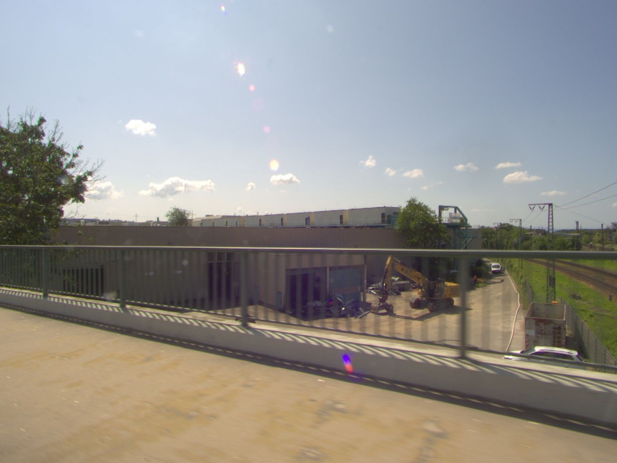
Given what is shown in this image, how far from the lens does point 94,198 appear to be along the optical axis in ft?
63.3

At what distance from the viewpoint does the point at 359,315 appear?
4147cm

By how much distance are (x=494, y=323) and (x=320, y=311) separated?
56.7 feet

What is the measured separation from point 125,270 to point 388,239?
6522cm

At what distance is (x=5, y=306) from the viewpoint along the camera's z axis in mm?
7428

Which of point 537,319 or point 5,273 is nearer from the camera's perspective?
point 5,273

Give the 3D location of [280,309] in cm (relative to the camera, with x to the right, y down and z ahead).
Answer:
(-312, 822, 4271)

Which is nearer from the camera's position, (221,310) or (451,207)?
(221,310)

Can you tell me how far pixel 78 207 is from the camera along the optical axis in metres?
18.1

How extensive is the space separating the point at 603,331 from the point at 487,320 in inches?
379

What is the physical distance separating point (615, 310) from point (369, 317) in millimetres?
31362

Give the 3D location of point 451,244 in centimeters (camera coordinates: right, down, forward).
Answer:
(2479, 216, 6783)

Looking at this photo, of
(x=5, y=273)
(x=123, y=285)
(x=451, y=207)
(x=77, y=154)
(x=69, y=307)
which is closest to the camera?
(x=123, y=285)

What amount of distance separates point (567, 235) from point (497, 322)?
17116 millimetres

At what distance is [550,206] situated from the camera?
4872cm

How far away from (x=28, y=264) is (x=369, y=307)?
41.0m

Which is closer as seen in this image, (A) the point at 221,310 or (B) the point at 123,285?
(B) the point at 123,285

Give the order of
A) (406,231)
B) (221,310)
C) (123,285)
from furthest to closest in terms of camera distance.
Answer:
(406,231) > (221,310) > (123,285)

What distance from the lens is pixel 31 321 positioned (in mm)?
6096

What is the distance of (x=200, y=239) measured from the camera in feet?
162

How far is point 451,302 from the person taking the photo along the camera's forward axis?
47.1 meters

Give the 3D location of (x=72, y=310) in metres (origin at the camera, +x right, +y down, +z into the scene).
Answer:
(-3.90, 1.26, 6.38)

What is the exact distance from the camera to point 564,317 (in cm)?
3315
